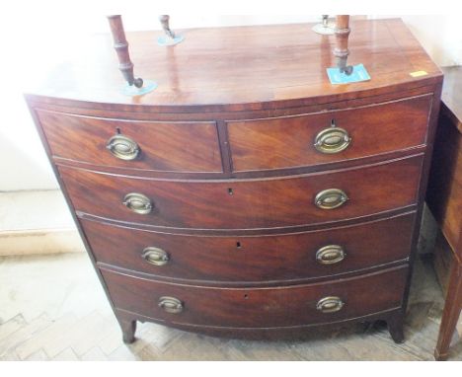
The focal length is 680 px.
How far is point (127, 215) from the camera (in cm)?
197.0
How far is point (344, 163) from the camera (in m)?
1.779
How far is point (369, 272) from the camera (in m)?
2.066
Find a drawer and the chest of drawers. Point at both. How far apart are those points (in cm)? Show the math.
Drawer: pixel (245, 197), depth ≈ 184.1 cm
Chest of drawers: pixel (248, 177), depth ≈ 179.6 cm
Gap in the image plane ≈ 5.6 cm
Depth gap = 184.1 - 179.6 = 4.5 cm
Distance = √(gap in the image plane² + depth gap²) = √(5.6² + 4.5²) = 7.2 cm
